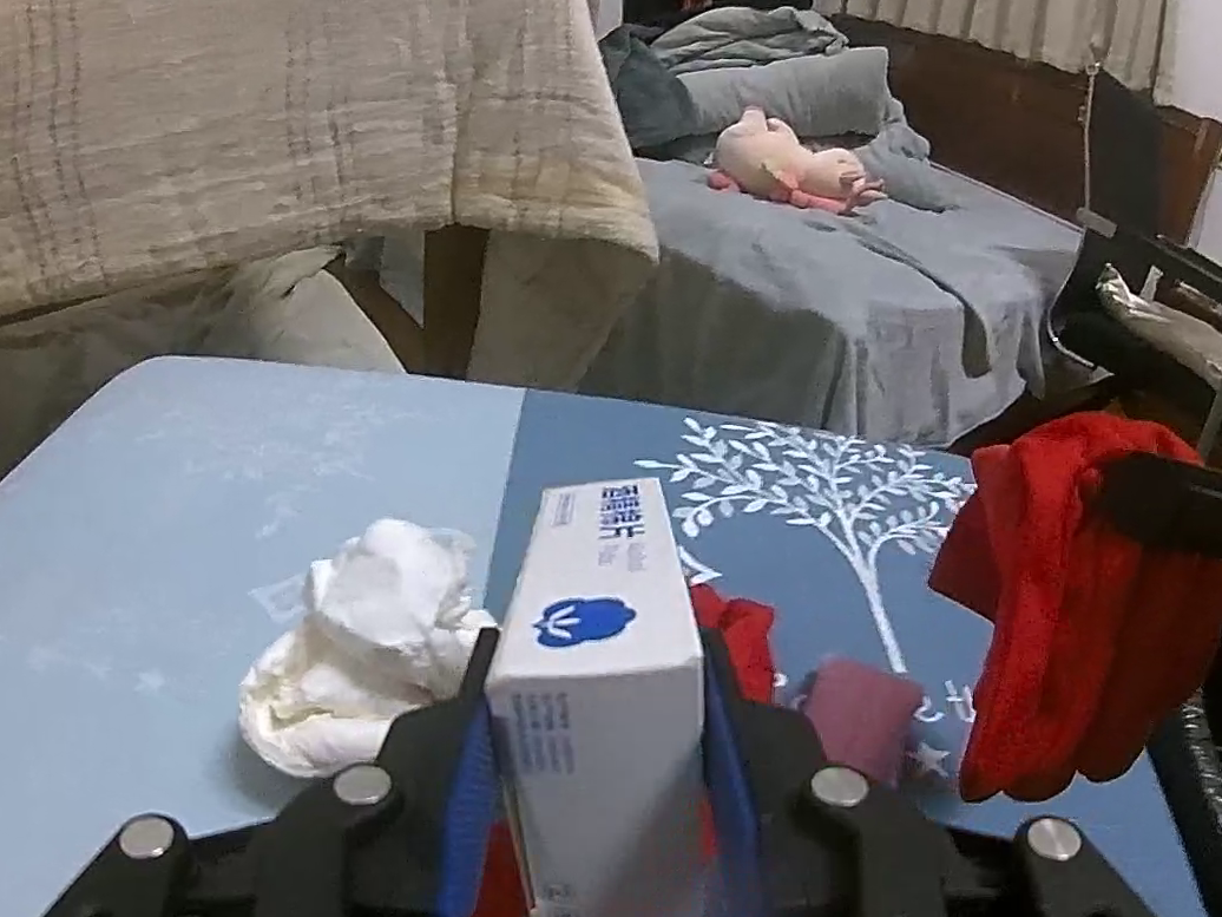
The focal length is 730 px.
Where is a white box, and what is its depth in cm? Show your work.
Pixel: (593, 690)
Opposite edges: (492, 712), (700, 699)
Size in pixels = sqrt((700 - 492)^2 + (712 - 699)^2) = 208 px
True size ≈ 3.0 cm
Depth = focal length * true size / size in pixels = 730 * 3.0 / 208 = 10.5 cm
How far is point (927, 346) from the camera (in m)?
0.969
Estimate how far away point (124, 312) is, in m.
1.586
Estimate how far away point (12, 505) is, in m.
0.281
